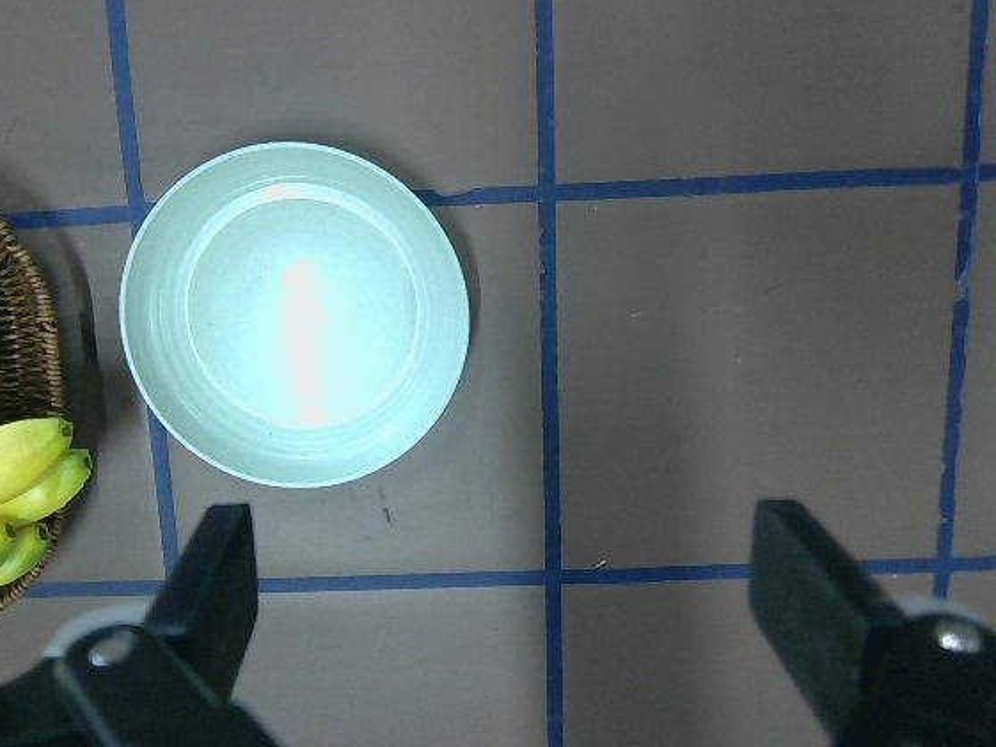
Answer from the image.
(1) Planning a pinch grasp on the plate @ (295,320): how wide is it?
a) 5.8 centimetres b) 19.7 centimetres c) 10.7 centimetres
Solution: b)
